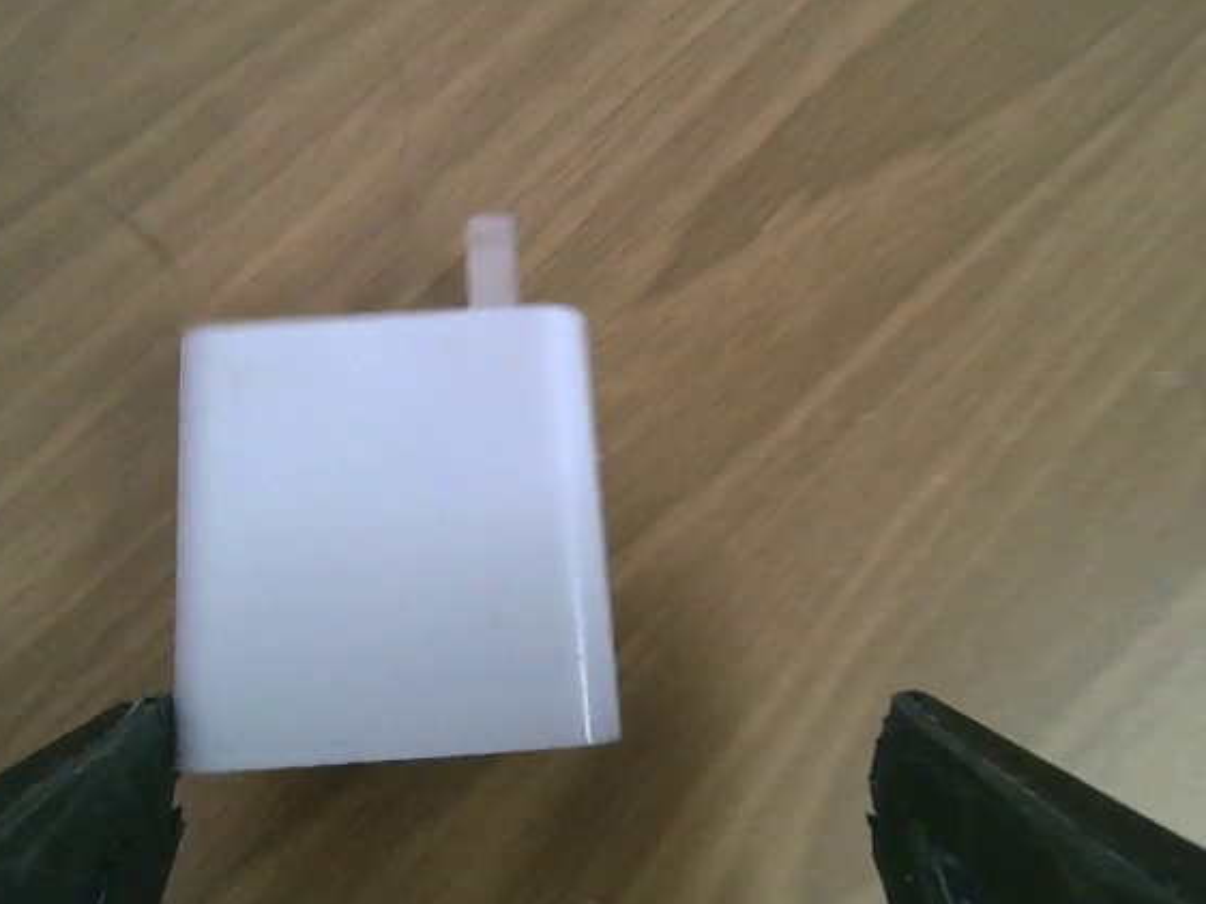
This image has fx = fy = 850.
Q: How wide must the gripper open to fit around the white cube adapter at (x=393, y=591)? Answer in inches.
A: Around 1.9 in.
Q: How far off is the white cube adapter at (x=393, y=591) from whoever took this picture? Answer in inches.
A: Around 3.6 in.
